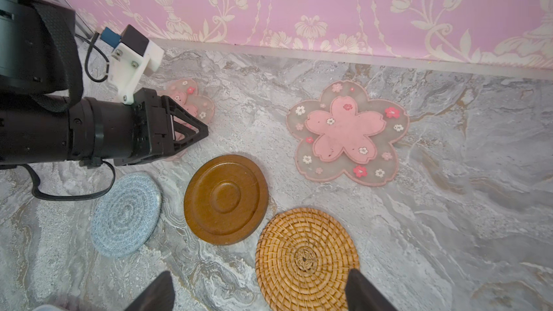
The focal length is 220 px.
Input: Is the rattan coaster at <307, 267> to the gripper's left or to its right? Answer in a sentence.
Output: That's right.
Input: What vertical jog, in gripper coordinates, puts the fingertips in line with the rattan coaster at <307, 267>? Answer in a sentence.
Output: It's 11.4cm down.
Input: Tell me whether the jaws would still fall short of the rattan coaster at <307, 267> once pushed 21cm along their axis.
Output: nope
